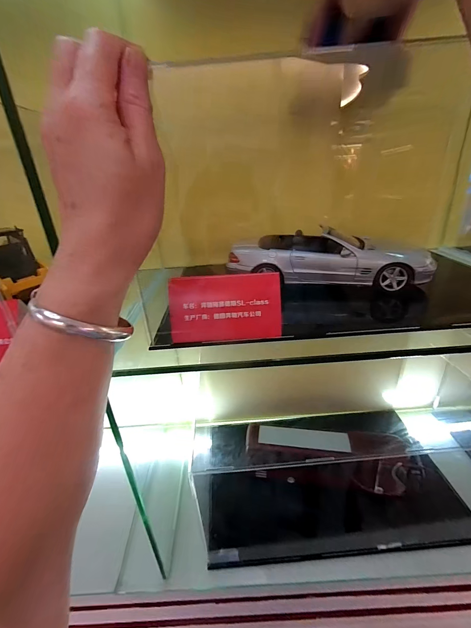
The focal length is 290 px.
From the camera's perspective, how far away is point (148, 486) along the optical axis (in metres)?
0.52

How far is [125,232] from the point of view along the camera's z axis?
0.17 m

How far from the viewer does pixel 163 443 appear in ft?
1.98

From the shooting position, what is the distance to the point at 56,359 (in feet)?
0.54

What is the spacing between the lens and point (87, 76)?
15.5 cm

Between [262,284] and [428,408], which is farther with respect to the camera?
[428,408]

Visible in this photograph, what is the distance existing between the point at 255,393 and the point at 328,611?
1.205 ft

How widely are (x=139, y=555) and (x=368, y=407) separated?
0.52 metres

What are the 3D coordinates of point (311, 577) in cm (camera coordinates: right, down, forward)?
(11.2, 39.1, 43.5)

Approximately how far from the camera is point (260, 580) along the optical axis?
0.43 meters

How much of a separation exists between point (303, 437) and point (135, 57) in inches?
20.72

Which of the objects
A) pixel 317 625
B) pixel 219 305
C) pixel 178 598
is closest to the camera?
pixel 219 305

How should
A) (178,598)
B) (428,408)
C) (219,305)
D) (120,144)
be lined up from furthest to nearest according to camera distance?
(428,408) > (178,598) > (219,305) > (120,144)

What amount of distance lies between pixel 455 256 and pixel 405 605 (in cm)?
50.1

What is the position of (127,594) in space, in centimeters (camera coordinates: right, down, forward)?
(-14.5, 37.5, 38.7)

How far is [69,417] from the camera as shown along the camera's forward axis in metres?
0.18

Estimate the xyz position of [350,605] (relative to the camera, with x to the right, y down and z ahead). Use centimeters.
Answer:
(16.8, 42.9, 43.3)

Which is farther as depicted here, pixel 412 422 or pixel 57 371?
pixel 412 422

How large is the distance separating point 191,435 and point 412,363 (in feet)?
1.71

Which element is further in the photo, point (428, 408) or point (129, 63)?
point (428, 408)

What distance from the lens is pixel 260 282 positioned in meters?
0.26

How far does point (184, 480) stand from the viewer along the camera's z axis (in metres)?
0.54

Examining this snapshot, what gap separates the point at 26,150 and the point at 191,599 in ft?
1.80
